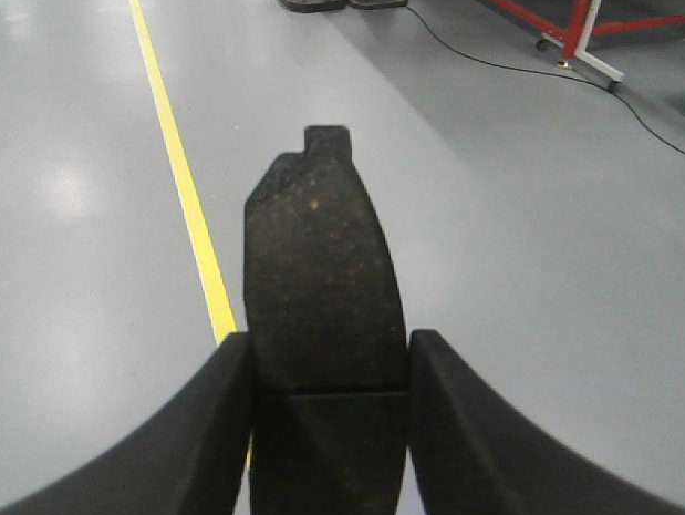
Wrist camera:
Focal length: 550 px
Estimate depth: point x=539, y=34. about 3.01 m
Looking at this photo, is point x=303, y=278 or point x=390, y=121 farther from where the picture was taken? point x=390, y=121
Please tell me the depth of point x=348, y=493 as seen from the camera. about 0.12 m
